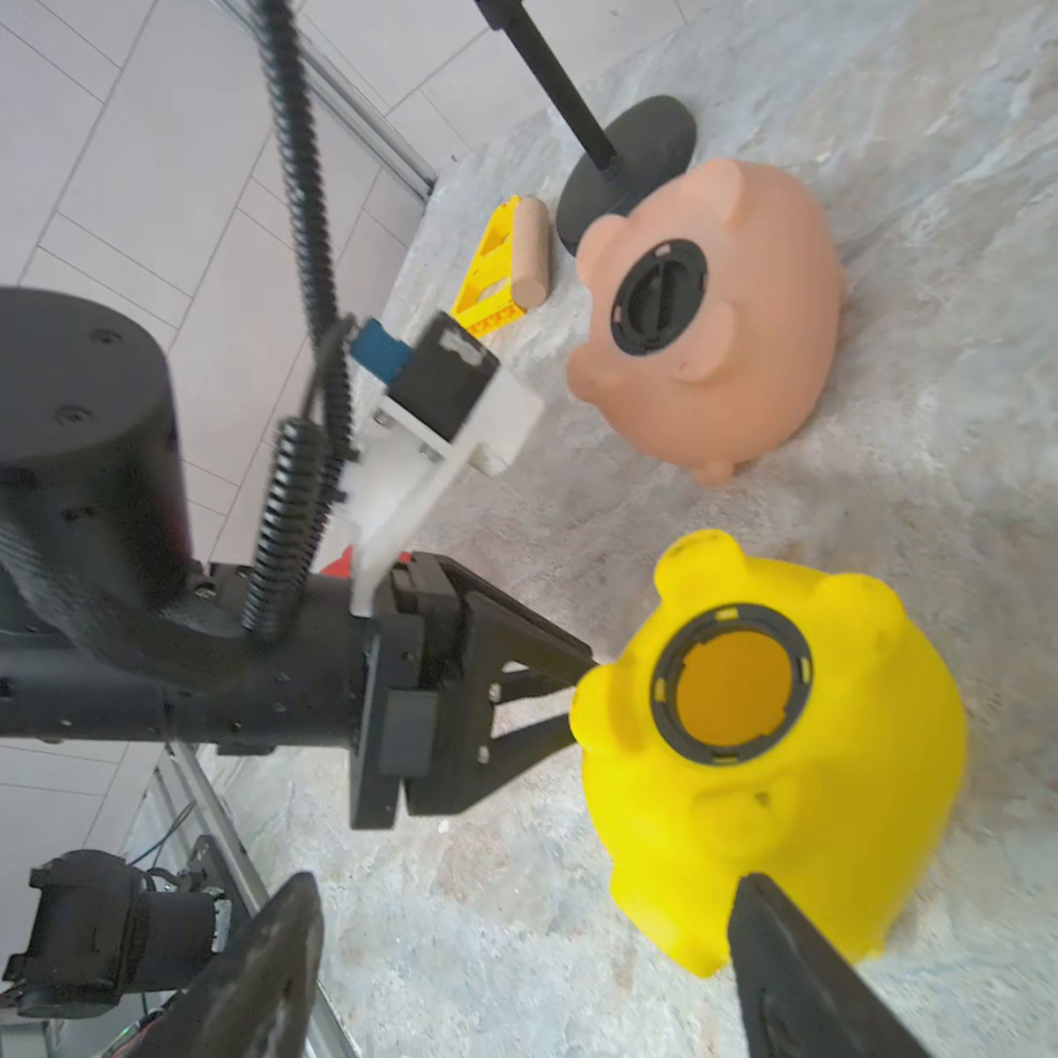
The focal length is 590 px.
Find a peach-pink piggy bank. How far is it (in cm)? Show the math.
Pixel: (712, 273)
Edge pixels: (593, 301), (836, 342)
Apparent size = √((836 - 593)² + (342 - 301)²) = 246 px
Real size ≈ 10.1 cm
Distance from the camera = focal length × real size / apparent size = 590 × 10.1 / 246 = 24.2 cm
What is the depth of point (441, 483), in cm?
19.5
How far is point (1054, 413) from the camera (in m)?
0.215
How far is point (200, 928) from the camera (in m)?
0.450
